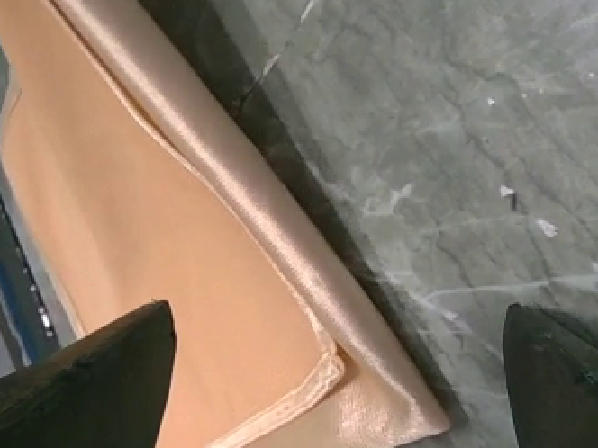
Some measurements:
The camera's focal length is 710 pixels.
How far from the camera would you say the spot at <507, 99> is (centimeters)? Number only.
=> 13.6
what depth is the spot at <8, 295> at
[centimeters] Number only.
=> 51.4
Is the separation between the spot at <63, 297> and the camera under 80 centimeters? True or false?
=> true
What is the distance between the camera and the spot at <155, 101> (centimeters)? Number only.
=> 19.3
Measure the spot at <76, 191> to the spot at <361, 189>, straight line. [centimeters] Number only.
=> 18.3
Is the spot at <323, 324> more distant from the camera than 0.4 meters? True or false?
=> false
